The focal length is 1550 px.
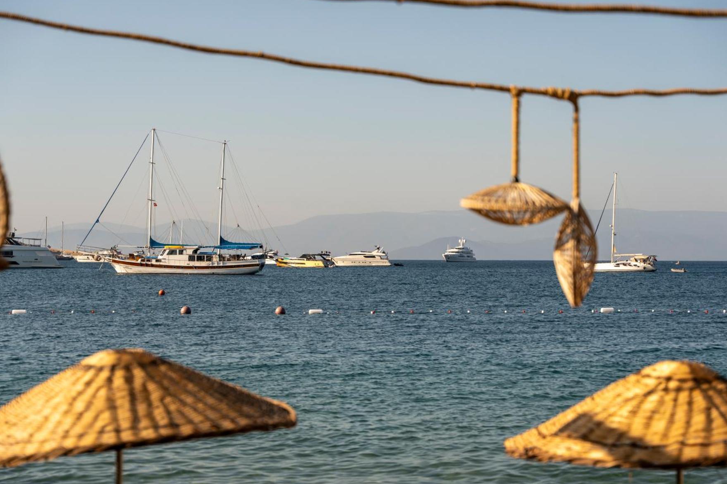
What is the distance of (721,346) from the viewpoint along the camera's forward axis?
6977cm

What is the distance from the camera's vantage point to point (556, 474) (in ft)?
91.5

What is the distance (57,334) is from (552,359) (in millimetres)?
27280

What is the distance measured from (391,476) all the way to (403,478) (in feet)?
1.10

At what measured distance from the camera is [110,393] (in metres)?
10.6

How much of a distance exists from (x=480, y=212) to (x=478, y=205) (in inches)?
4.6

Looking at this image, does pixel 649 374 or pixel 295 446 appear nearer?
pixel 649 374

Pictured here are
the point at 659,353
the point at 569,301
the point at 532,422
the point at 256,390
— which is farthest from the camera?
the point at 659,353

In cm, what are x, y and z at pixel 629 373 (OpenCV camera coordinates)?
(902, 448, 5263)

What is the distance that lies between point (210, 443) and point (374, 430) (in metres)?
4.34

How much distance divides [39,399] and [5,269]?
3074 mm

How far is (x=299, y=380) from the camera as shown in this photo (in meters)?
48.2

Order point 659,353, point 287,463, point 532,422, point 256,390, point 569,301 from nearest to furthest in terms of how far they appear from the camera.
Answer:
point 569,301, point 287,463, point 532,422, point 256,390, point 659,353

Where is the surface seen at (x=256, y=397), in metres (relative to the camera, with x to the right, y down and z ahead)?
(-0.81, 1.18, 11.74)

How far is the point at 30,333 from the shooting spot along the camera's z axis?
75644mm

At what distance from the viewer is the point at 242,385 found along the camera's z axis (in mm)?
46512

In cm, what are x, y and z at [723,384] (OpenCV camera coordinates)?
(255, 101, 1099)

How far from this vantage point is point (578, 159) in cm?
952

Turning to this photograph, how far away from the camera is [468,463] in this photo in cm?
2907

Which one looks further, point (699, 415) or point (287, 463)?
point (287, 463)

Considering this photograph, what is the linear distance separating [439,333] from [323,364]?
78.2 feet

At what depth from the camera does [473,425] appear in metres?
35.2
